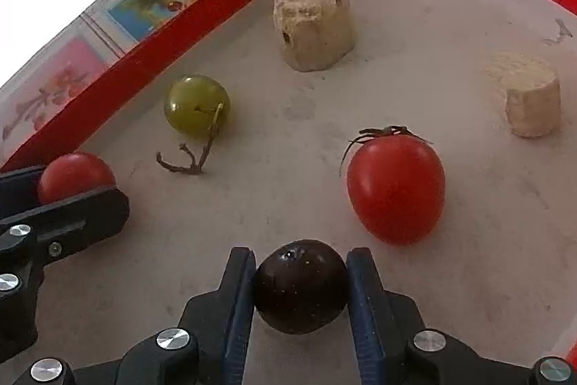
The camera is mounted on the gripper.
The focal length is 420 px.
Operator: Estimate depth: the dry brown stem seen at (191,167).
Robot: That's 16.3 cm.
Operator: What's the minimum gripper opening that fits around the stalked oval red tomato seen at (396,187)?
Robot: Looks like 3.0 cm.
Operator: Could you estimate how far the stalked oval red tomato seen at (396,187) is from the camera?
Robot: The stalked oval red tomato seen at (396,187) sits about 11.8 cm away.
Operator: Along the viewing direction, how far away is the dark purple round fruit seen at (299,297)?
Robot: Roughly 10.6 cm from the viewpoint.
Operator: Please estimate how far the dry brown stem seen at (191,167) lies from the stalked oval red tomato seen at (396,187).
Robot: It comes to 8.3 cm.
